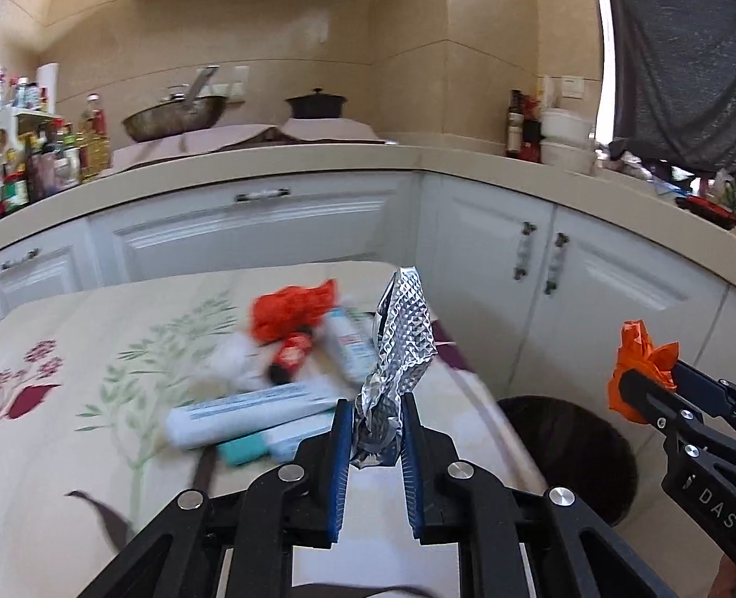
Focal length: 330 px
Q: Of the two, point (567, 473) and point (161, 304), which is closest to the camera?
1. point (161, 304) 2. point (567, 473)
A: 1. point (161, 304)
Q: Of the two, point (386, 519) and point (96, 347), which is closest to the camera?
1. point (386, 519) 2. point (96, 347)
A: 1. point (386, 519)
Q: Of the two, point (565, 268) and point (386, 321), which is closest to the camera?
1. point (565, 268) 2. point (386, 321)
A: 2. point (386, 321)
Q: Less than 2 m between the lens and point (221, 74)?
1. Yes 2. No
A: 1. Yes
